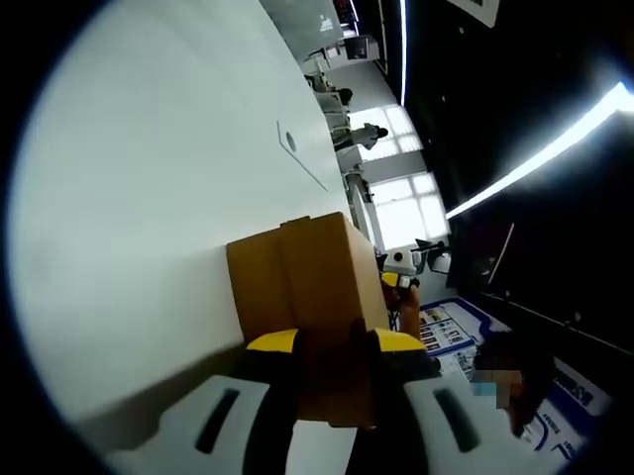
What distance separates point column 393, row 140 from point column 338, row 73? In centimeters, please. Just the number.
293.7
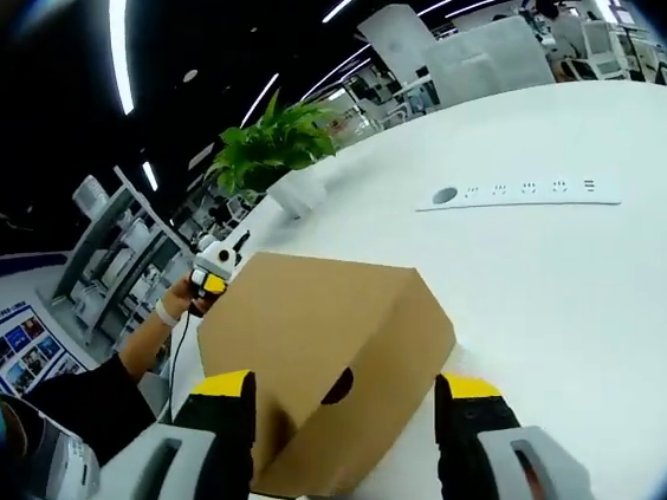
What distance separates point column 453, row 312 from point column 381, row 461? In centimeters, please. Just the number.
14.1
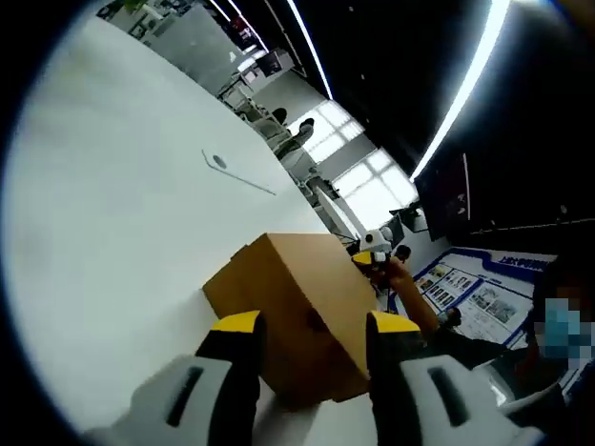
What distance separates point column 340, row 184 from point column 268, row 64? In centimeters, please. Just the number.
362.1
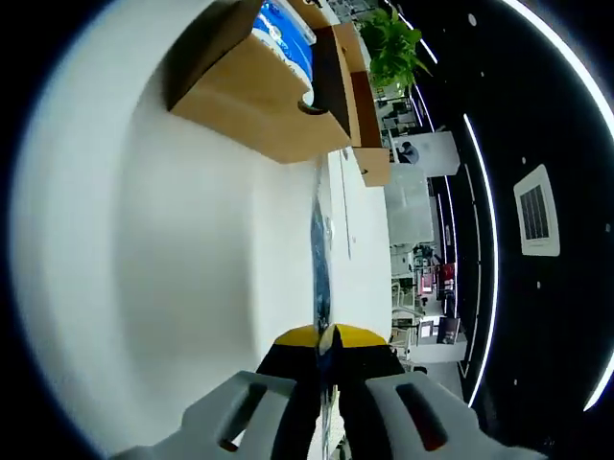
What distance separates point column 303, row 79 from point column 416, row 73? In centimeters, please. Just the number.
682.8
